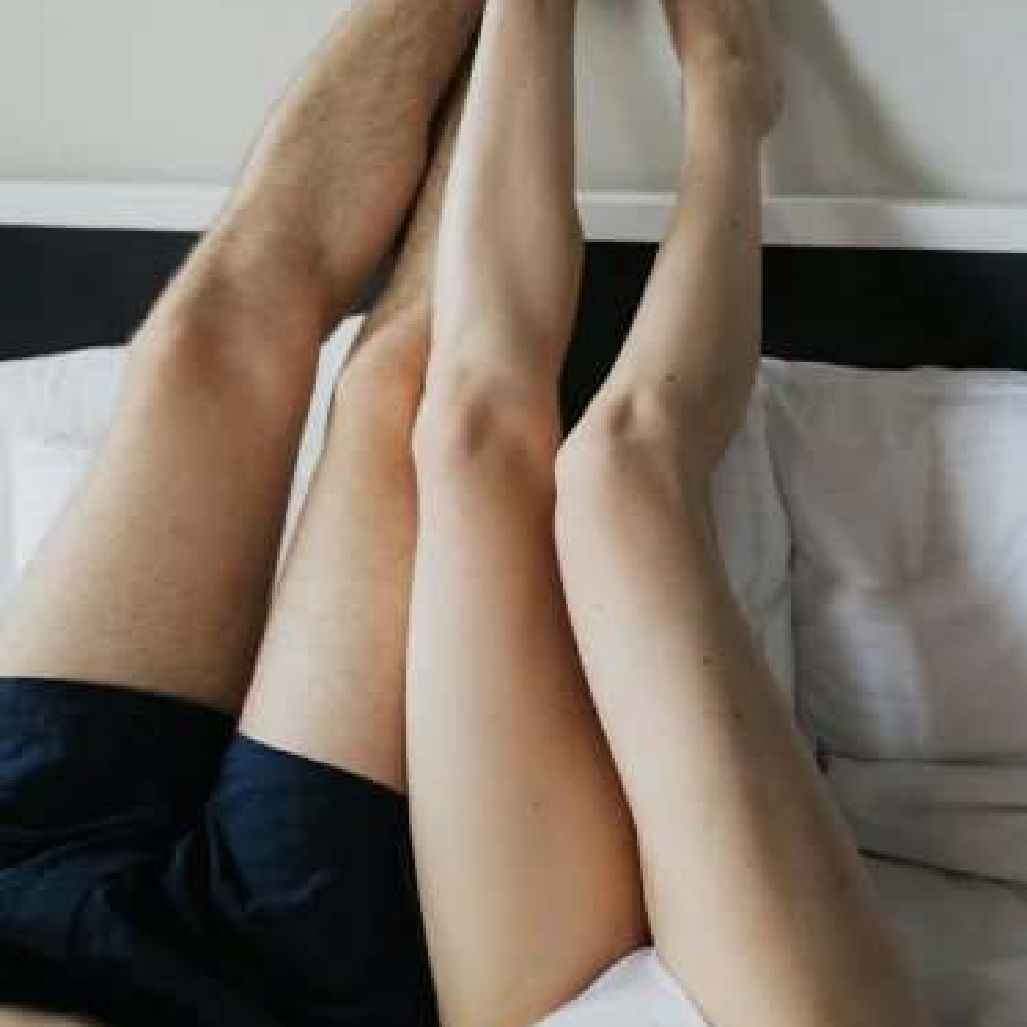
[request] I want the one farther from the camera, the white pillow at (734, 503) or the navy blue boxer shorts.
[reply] the white pillow
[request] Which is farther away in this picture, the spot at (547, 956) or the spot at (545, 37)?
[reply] the spot at (545, 37)
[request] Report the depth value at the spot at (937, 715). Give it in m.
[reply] 1.90 m
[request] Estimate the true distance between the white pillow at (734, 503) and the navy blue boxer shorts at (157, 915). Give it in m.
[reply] 0.57 m
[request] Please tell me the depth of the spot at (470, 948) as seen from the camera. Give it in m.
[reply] 1.59 m
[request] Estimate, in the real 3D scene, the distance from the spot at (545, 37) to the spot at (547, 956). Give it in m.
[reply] 0.68 m
